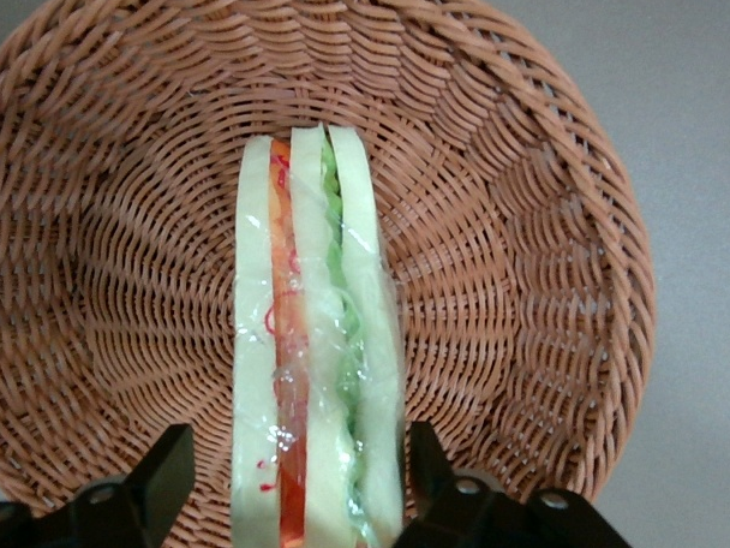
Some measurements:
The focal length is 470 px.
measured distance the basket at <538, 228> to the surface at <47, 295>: 0.228m
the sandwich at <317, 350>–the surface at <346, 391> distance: 0.014m
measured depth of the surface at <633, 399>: 0.175m
